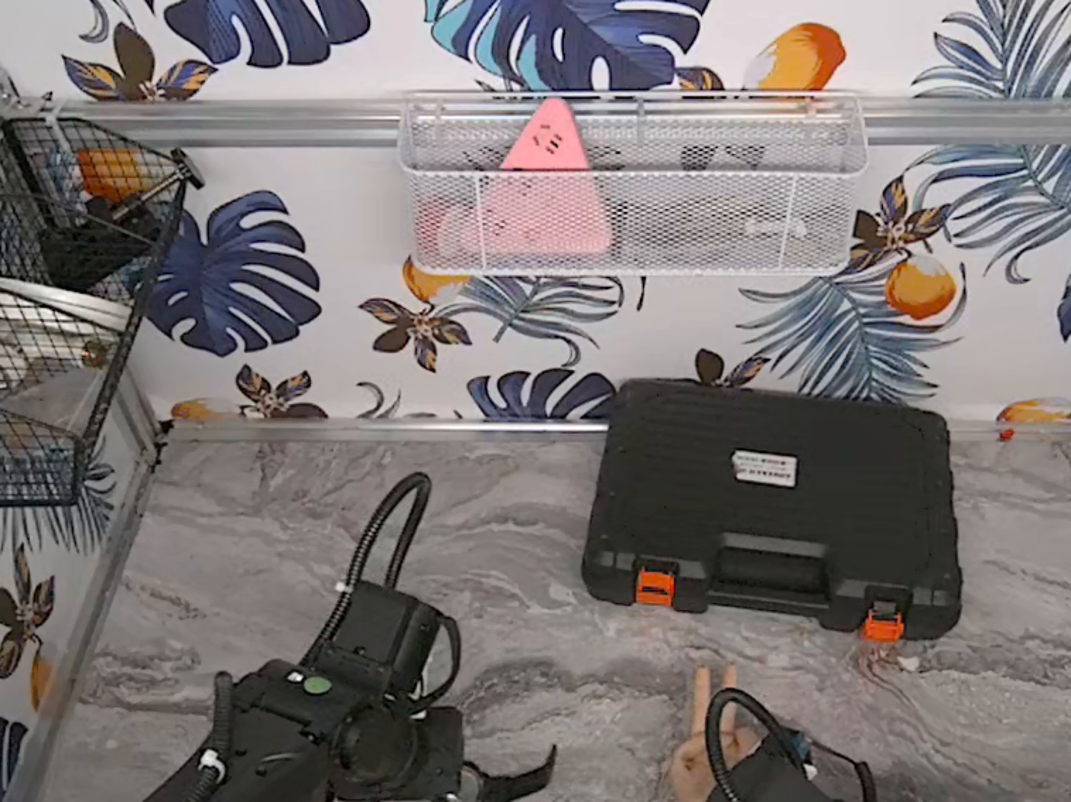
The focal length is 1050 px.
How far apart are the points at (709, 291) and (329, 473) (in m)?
0.472
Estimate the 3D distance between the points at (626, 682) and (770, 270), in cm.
40.9
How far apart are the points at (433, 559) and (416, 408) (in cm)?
24.4
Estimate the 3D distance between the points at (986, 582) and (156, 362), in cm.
96.3
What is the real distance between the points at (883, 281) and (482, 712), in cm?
61.3
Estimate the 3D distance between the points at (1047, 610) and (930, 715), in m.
0.191
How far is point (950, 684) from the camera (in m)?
1.027
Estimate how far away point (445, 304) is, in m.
1.152
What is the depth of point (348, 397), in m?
1.264
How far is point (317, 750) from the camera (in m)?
0.584
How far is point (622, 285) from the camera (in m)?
1.132
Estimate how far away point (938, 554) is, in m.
1.044
